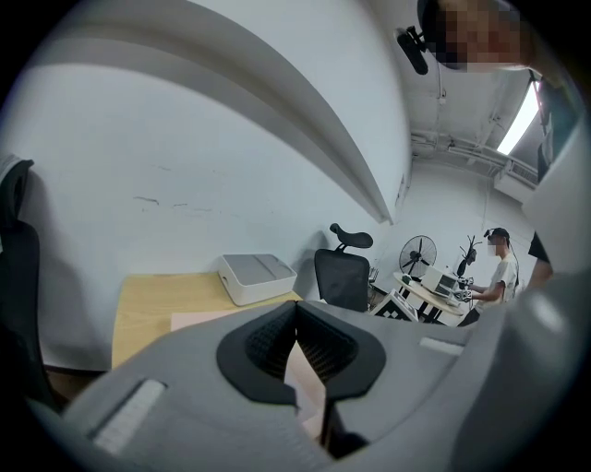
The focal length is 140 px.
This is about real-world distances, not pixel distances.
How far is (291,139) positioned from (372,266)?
320.2cm

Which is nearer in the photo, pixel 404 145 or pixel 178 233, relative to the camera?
pixel 178 233

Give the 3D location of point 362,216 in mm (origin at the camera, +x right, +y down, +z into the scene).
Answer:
(755, -207, 1508)

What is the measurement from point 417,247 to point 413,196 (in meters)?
1.423

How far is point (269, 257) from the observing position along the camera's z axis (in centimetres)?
66.6

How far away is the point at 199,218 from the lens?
42.9 centimetres

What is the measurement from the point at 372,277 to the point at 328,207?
203.5 cm

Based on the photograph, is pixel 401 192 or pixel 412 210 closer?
pixel 401 192

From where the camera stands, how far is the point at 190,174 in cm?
36.1

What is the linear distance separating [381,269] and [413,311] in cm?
351.9

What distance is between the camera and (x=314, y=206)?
846mm

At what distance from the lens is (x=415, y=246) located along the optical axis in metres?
2.253

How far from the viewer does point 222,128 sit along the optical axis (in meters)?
0.367

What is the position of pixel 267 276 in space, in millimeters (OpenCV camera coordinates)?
(-110, 157, 501)

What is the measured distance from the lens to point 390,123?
3.216ft

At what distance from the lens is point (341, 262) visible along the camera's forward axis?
962 mm

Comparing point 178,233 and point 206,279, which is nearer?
point 178,233

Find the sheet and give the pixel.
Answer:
[305,372]
